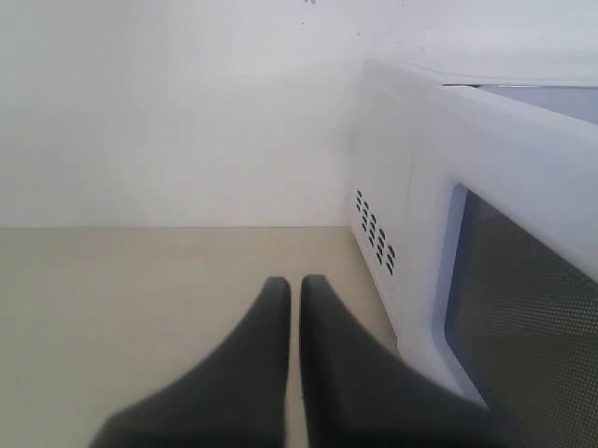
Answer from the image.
Question: does the camera sit more than 16 cm from point column 482, row 305
Answer: yes

Question: Now determine: point column 513, row 163 or point column 583, row 81, which is farther from the camera?
Answer: point column 583, row 81

Question: At what distance from the camera does point column 521, row 215 appear?
Answer: 26 cm

Question: Work out how far point column 306, row 338 is from the camera's viewpoint.
Answer: 10 cm

Question: Point column 513, row 163 is how far from point column 423, row 231?
Answer: 14 cm

Question: So how far away from us is point column 423, row 231 in this picture?
Answer: 39 cm

Question: Find the distance between point column 578, row 15 and the camera.
Answer: 57 cm

